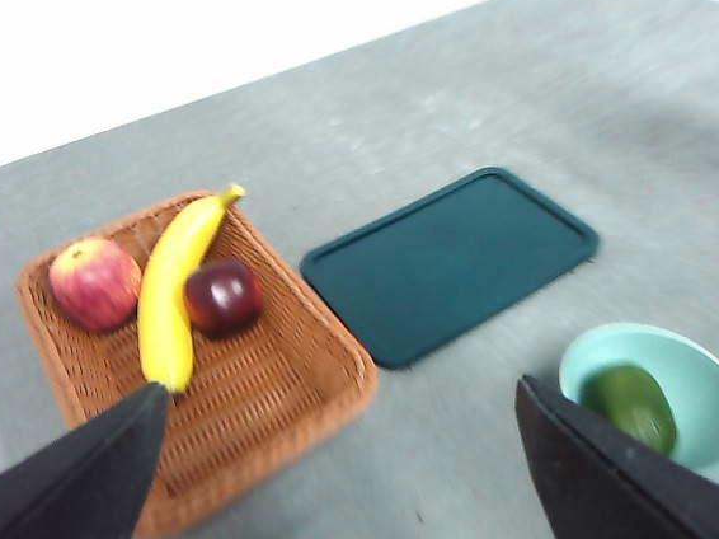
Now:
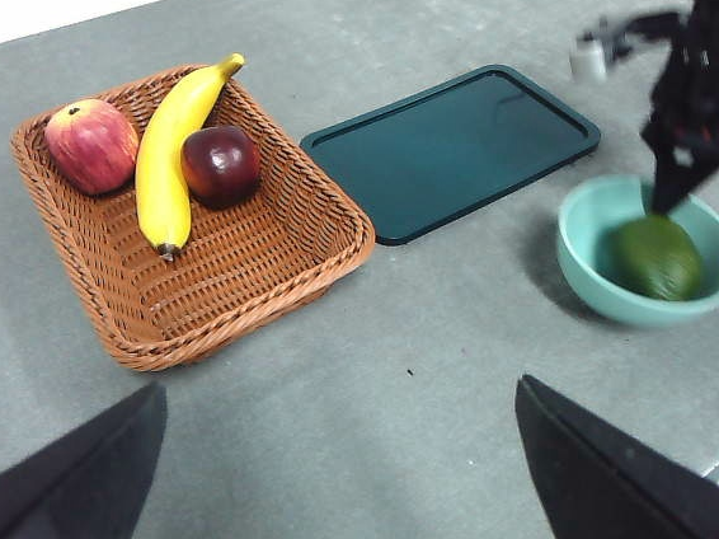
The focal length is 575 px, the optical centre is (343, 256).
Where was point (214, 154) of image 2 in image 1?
[214, 289]
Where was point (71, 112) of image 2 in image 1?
[75, 255]
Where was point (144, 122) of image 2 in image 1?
[147, 252]
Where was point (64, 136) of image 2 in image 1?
[67, 281]
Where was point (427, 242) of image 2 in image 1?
[431, 365]
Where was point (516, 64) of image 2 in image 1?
[511, 164]
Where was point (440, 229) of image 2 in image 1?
[443, 350]
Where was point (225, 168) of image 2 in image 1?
[226, 302]
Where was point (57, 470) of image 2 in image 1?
on the gripper
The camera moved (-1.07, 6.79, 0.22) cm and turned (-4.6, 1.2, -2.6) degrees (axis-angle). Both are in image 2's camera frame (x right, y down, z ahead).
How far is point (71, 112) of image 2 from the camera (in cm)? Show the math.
Match in image 1: (75, 255)
Lens distortion: small
With the camera's turn undone = (75, 255) rotated by (4.6, -1.2, 2.6) degrees = (60, 196)
Parallax in y = 196 - 112 = 84 px
Pixels from centre = 196 - 256 = -60 px
Depth = (focal length · move down - pixels from centre · move ahead) / parallax = (575 · 6.79 - (-60) · 0.22) / 84 = (3904.25 - (-13.2)) / 84 = 3917.45 / 84 = 46.6 cm
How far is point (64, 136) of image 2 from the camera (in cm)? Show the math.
Match in image 1: (67, 281)
Lens distortion: small
With the camera's turn undone = (67, 281) rotated by (4.6, -1.2, 2.6) degrees = (52, 222)
Parallax in y = 222 - 136 = 86 px
Pixels from centre = 222 - 256 = -34 px
Depth = (focal length · move down - pixels from centre · move ahead) / parallax = (575 · 6.79 - (-34) · 0.22) / 86 = (3904.25 - (-7.48)) / 86 = 3911.73 / 86 = 45.5 cm
